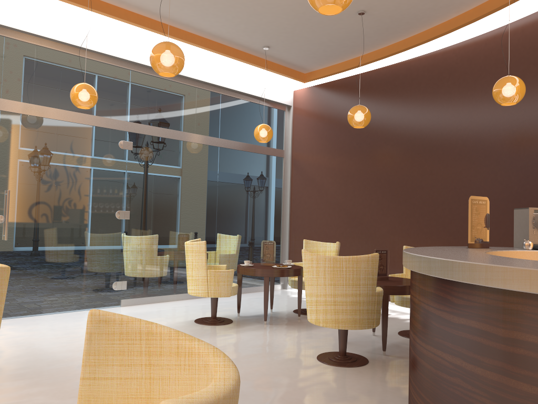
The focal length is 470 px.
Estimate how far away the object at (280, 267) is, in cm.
599.5
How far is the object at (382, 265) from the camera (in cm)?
497.0
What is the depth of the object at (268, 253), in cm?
622.7
